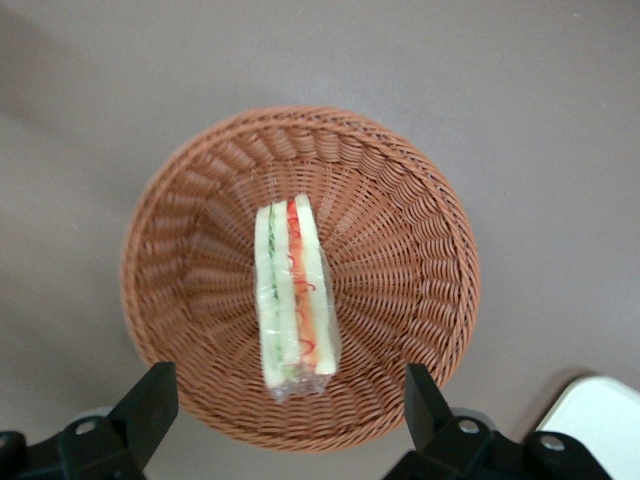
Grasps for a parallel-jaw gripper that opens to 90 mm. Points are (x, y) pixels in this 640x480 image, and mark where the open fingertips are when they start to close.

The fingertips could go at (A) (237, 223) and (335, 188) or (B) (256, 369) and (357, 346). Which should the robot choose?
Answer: B

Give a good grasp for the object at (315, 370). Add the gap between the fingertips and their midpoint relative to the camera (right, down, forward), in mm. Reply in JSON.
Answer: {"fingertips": [[245, 300], [345, 285]], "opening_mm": 76, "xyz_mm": [-21, 36, 292]}

